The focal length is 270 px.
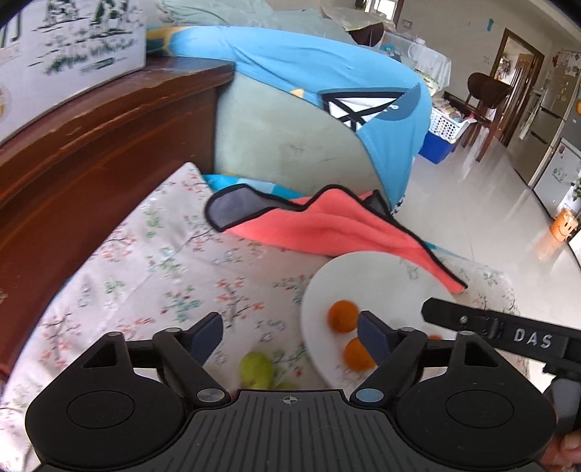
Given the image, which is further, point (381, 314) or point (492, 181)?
point (492, 181)

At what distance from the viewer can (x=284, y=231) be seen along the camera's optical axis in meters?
0.324

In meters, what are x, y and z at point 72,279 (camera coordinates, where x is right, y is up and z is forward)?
(-0.220, -0.029, 0.206)

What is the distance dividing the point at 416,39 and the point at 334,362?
2.654m

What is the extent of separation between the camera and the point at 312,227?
0.326 meters

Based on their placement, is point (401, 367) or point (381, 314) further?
point (381, 314)

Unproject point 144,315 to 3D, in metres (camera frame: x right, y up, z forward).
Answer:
(-0.145, -0.064, 0.235)

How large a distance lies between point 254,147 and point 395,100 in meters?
0.233

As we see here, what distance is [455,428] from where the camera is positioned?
0.043 metres

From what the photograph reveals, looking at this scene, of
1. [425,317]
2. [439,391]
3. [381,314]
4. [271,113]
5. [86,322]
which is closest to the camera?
[439,391]

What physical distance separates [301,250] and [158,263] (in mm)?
173

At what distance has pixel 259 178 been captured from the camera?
0.448m

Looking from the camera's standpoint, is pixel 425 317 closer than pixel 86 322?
Yes

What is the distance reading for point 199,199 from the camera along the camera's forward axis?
35.5 cm

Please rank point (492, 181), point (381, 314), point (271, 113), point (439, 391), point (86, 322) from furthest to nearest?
point (492, 181)
point (271, 113)
point (381, 314)
point (86, 322)
point (439, 391)

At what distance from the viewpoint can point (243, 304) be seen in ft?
0.877

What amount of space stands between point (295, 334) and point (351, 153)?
26.1cm

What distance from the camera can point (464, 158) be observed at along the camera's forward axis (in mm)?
1894

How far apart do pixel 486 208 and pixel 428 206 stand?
578mm

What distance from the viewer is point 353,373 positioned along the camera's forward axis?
0.225 meters

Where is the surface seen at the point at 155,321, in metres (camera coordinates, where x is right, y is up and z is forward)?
(-0.131, -0.068, 0.234)

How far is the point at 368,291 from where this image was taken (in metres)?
0.303

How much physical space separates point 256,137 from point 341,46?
0.195 meters
